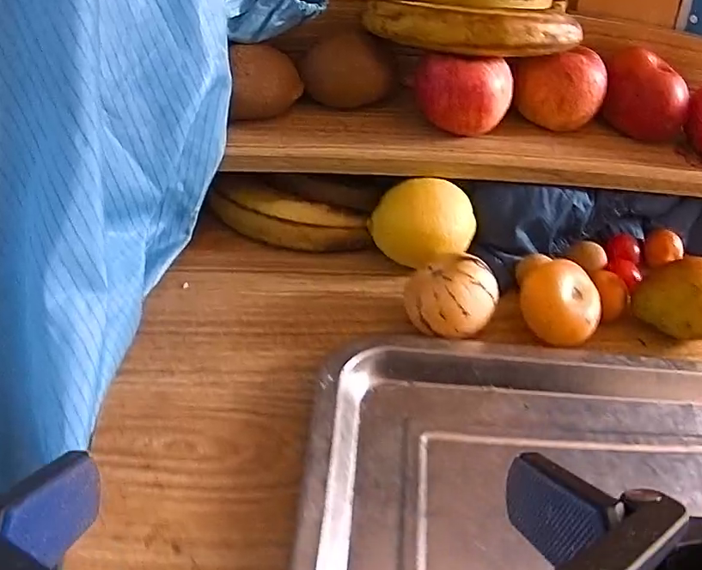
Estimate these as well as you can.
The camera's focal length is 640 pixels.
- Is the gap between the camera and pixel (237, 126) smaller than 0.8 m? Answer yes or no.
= Yes
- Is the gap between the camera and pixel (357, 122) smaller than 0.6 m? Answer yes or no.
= Yes
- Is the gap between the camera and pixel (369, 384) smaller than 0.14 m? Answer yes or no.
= No
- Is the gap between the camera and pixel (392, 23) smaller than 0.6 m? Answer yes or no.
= Yes
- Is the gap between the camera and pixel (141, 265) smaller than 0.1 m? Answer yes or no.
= No
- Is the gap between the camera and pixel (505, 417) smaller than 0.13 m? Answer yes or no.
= No
